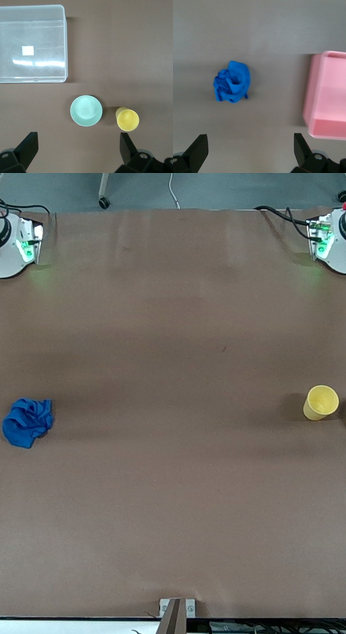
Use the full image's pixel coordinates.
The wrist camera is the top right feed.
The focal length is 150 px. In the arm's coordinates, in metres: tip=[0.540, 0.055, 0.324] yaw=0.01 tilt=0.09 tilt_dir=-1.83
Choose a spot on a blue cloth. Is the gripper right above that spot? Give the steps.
Blue cloth: at (232, 81)
Going straight down, the gripper lands at: (258, 81)
Error right in the picture ≈ -0.076 m
Error up in the picture ≈ 0.011 m
Picture right, in the arm's axes = (cos(yaw), sin(yaw)) = (cos(0.01), sin(0.01)) = (1.000, 0.010)
Picture up, in the arm's axes = (-sin(yaw), cos(yaw)) = (-0.010, 1.000)
Move = error right * picture right + error up * picture up = -0.076 * (1.000, 0.010) + 0.011 * (-0.010, 1.000) = (-0.076, 0.010) m
New position = tip + move = (0.540, 0.055) + (-0.076, 0.010) = (0.464, 0.065) m
Distance to move = sqrt((-0.076)^2 + 0.010^2) = 0.077 m
Lined up (within 0.02 m)? 0.077 >= 0.02, so no
